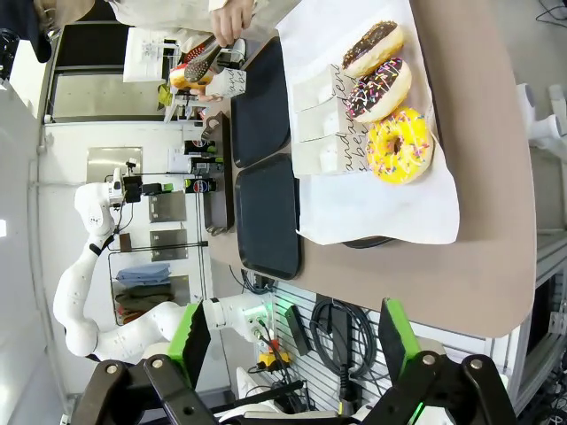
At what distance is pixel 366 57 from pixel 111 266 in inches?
159.11

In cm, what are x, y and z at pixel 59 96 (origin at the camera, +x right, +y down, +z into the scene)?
(-305.8, -175.6, 354.4)

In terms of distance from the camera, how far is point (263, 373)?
1.04 metres

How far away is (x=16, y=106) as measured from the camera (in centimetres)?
272.3

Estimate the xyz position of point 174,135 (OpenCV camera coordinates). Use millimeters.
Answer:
(-1363, -1150, 3997)

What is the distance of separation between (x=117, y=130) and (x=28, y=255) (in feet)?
6.41

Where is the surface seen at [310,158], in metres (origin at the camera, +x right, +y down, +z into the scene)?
(0.044, -0.088, 0.438)

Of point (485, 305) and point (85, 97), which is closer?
point (485, 305)

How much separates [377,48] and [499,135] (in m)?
0.15

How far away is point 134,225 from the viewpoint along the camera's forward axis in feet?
12.31

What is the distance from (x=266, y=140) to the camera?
2.092 ft

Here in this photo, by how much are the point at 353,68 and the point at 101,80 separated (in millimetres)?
4685

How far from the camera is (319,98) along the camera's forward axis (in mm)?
406

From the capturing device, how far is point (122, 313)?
362.8cm

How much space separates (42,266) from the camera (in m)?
3.30

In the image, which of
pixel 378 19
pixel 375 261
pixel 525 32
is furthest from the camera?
pixel 525 32

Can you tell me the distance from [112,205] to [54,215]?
11.228ft

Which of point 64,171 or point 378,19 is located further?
point 64,171

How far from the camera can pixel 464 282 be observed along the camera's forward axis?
301mm

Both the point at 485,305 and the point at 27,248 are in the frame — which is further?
the point at 27,248

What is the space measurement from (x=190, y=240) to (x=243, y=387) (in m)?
3.03

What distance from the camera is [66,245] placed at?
3.45 m

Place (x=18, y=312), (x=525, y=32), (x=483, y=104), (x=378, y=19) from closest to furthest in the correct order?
(x=483, y=104) → (x=378, y=19) → (x=525, y=32) → (x=18, y=312)
